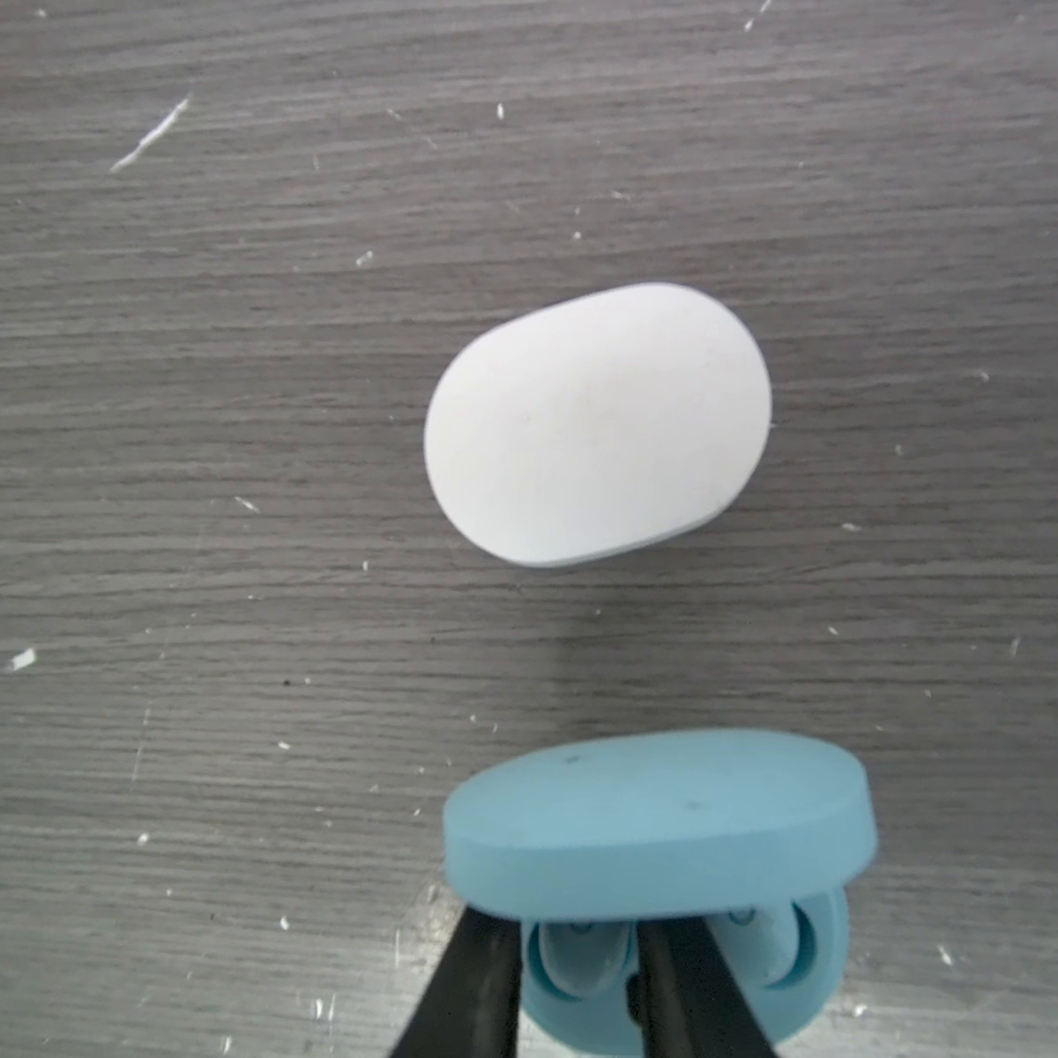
Before I go further, how long is the white charging case?
(1) 0.030 metres (2) 0.058 metres (3) 0.015 metres (4) 0.008 metres
-> (2) 0.058 metres
Determine whether the white charging case is narrower than 0.06 metres.
(1) No (2) Yes
-> (2) Yes
Give me the depth of the white charging case.
(1) 0.097 metres (2) 0.056 metres
-> (1) 0.097 metres
